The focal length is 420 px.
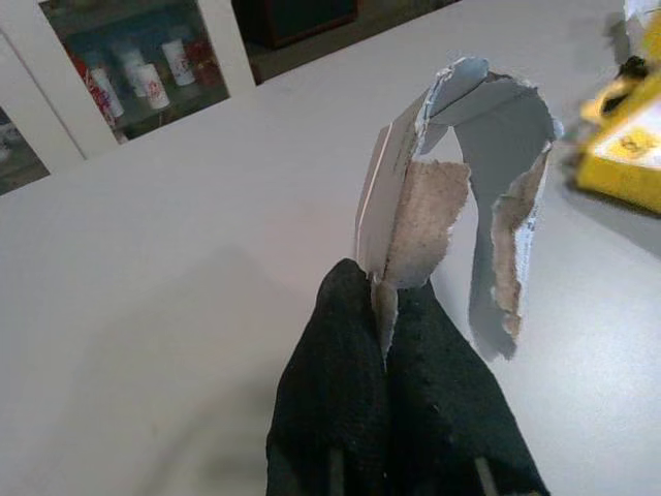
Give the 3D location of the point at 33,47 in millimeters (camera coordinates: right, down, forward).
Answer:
(-449, -309, 624)

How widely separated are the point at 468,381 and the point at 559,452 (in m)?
0.10

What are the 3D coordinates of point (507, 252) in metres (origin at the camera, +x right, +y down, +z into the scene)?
(0.037, 0.000, 0.089)

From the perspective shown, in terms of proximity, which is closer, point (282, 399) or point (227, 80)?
point (282, 399)

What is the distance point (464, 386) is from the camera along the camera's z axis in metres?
0.06

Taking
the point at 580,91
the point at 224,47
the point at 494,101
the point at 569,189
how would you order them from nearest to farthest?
the point at 494,101 → the point at 569,189 → the point at 580,91 → the point at 224,47

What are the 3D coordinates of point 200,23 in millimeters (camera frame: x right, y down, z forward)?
(-245, -425, 769)

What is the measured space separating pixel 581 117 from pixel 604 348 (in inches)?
7.48

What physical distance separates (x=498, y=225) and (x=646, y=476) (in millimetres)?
98

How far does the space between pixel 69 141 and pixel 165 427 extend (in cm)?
71.8

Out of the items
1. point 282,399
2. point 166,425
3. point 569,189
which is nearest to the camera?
point 282,399

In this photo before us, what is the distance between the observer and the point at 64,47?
653 millimetres

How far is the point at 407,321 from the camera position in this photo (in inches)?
2.77

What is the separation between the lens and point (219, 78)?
0.84 m

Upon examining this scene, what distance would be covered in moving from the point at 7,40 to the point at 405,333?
78.7cm

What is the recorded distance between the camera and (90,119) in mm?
721

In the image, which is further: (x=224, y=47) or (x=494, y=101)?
(x=224, y=47)

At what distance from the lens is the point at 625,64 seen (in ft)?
0.96

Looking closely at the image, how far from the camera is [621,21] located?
40.2 cm

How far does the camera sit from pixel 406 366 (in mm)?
65

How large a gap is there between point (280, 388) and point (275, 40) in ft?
3.12

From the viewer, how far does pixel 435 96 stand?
0.08 m

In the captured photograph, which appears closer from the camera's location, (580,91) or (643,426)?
(643,426)
